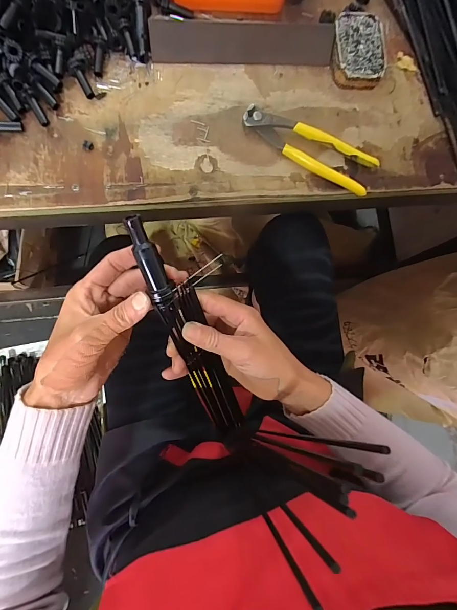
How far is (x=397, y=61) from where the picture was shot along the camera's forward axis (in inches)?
15.86

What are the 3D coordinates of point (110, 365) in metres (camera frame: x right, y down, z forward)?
(-0.110, 0.056, 0.293)

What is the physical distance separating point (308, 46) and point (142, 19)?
0.656 feet

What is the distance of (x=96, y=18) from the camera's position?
0.36 metres

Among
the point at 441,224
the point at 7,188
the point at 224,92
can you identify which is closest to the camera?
the point at 7,188

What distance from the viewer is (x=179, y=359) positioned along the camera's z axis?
28.7 centimetres

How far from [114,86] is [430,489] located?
56.4 cm

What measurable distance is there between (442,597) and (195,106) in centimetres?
46.6

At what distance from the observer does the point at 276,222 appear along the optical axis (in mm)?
449

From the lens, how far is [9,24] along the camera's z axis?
32.2cm

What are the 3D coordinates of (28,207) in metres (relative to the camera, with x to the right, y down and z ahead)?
(-0.213, -0.104, 0.335)

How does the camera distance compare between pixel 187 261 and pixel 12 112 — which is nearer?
pixel 12 112

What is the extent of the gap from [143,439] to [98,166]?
335mm

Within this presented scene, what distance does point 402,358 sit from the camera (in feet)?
1.99

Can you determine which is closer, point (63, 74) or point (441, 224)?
point (63, 74)

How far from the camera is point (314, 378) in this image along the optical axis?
304mm

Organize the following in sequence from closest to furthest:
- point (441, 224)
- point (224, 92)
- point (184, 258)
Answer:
point (224, 92) → point (441, 224) → point (184, 258)

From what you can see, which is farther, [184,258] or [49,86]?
[184,258]

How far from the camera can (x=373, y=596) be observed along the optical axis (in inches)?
6.81

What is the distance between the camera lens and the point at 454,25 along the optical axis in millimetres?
392

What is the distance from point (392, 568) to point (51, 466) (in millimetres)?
269

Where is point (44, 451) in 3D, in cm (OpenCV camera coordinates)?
(-15.8, 12.6, 27.0)

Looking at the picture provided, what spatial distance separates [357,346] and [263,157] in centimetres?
51.7
